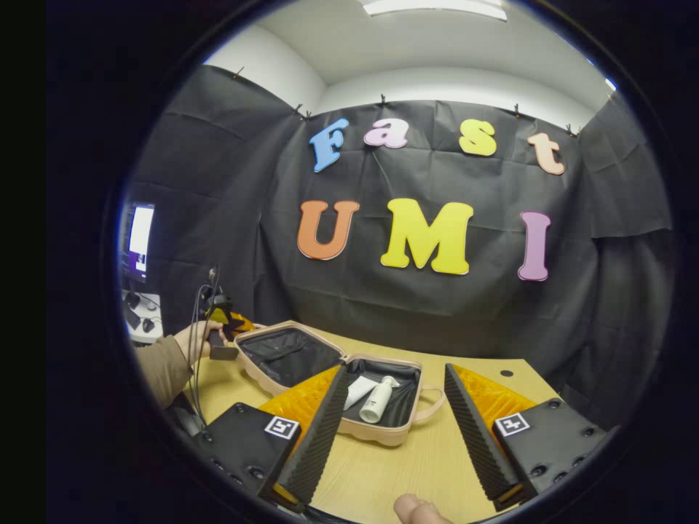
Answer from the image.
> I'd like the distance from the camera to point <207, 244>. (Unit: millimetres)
1051 mm
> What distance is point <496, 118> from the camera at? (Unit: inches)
32.7 in
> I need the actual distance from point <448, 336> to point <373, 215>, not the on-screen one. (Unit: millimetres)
691 mm
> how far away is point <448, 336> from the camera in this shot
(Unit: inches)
35.3 in
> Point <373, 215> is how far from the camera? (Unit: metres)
1.062 m
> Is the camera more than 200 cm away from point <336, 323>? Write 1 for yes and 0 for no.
0
